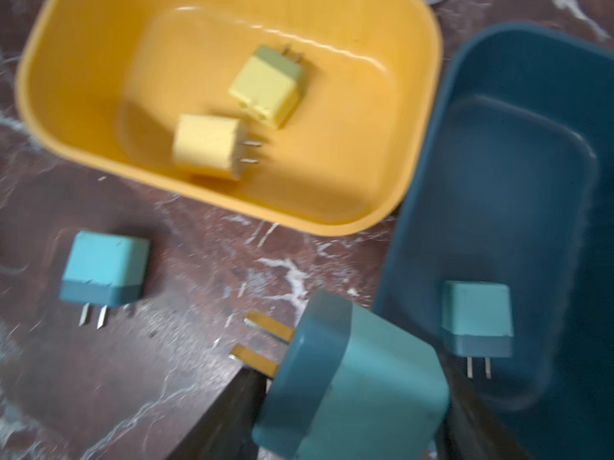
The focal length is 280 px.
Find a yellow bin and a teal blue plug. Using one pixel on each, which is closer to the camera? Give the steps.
Yellow bin: at (147, 34), depth ≈ 23.4 cm
Teal blue plug: at (105, 269), depth ≈ 19.4 cm
Compare the depths: 19.4 < 23.4
Closer: teal blue plug
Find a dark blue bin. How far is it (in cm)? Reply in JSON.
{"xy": [552, 200], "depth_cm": 22.8}
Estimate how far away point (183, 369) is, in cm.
21.2
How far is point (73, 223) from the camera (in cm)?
22.4
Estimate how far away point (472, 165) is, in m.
0.231
